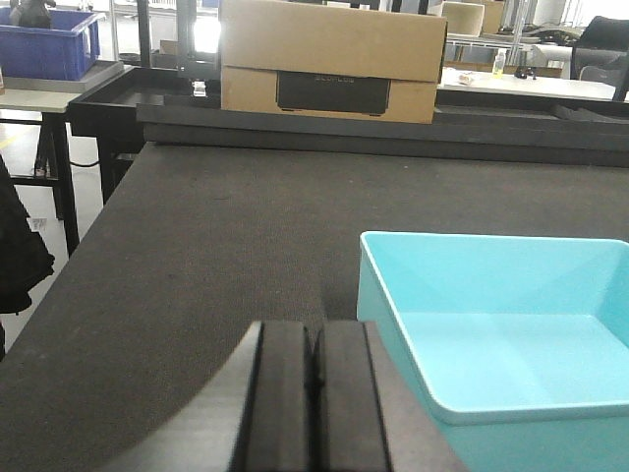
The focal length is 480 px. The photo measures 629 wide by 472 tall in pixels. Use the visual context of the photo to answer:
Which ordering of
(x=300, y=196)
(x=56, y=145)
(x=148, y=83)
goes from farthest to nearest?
1. (x=148, y=83)
2. (x=56, y=145)
3. (x=300, y=196)

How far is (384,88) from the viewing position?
103.5 cm

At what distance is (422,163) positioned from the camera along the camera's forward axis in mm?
1043

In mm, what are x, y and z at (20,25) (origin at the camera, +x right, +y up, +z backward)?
(-835, 562, -1456)

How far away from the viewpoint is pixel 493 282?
1.800 feet

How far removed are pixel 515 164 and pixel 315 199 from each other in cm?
52.8

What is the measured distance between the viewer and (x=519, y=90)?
221.1 centimetres

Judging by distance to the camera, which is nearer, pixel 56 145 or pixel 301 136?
pixel 301 136

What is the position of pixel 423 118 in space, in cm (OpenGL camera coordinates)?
(26.9, 21.0, -107.1)

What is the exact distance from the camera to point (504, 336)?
1.726 feet

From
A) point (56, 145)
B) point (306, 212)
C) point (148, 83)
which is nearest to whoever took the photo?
point (306, 212)

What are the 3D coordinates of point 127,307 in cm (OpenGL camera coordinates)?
(-18.8, -10.1, -52.9)

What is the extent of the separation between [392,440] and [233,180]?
817 mm

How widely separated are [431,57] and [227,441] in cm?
105.8

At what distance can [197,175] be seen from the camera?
887 mm

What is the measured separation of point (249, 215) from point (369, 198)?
22.6 cm

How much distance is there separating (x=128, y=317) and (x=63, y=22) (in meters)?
1.565

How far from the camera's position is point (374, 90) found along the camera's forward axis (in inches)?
40.70

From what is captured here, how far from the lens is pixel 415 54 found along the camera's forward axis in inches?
40.04

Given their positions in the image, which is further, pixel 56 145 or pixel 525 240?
pixel 56 145

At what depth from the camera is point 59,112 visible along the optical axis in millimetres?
1340

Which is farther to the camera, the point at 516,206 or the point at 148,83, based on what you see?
the point at 148,83

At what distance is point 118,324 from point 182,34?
1.027 metres
